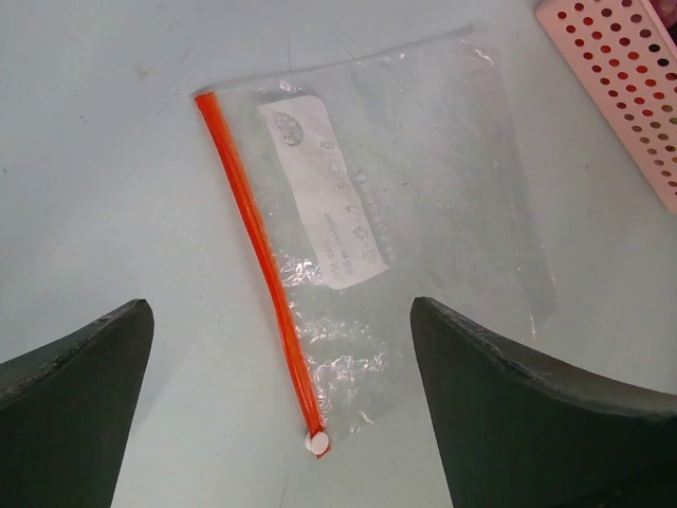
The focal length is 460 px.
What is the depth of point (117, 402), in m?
0.121
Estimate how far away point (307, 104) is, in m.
0.321
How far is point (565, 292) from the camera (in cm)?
41.7
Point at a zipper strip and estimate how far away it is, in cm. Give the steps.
Location: (207, 101)
Edge pixels: (205, 93), (321, 431)
Apparent span = sqrt((321 - 205)^2 + (431 - 93)^2) = 357 px
Real span ≈ 24.6 cm
Distance = focal length * real span / apparent span = 460 * 24.6 / 357 = 31.7 cm
